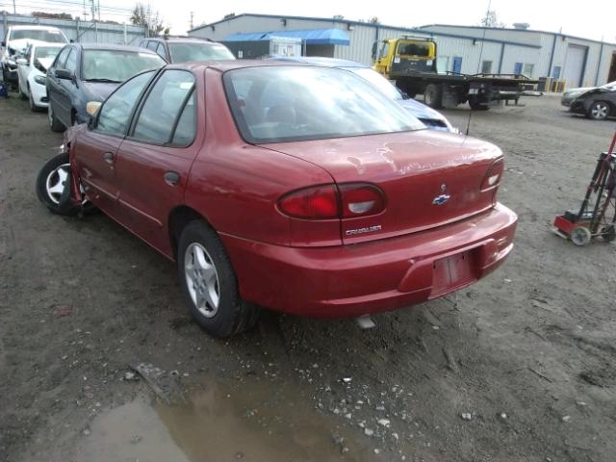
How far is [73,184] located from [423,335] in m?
3.67

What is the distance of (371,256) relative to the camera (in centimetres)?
252

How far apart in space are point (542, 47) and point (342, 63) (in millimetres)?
36065

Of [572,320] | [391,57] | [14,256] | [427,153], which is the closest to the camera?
[427,153]

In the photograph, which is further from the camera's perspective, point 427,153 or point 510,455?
point 427,153

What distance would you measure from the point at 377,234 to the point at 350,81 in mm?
1547

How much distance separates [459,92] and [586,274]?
13186 millimetres

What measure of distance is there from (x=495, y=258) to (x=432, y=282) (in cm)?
59

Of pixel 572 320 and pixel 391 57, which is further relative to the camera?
pixel 391 57

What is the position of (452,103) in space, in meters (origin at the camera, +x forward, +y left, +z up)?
(16.69, -4.55, 4.01)

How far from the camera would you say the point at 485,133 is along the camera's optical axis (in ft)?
40.9

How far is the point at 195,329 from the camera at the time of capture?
3.33 m

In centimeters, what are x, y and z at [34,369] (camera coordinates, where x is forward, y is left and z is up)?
(289, 149, -75)

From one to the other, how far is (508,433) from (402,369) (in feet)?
2.18

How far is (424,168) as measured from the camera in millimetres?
2703

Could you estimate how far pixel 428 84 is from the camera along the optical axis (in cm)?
1764

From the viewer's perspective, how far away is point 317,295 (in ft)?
8.14

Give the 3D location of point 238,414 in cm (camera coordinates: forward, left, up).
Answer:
(262, 34, -90)

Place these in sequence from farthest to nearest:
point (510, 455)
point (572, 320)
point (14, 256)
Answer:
point (14, 256) → point (572, 320) → point (510, 455)

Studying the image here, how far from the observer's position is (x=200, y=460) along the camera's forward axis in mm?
2344

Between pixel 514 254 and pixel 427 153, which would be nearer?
pixel 427 153

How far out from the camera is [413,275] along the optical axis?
2.60 meters

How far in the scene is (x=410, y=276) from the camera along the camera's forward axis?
2.59 metres
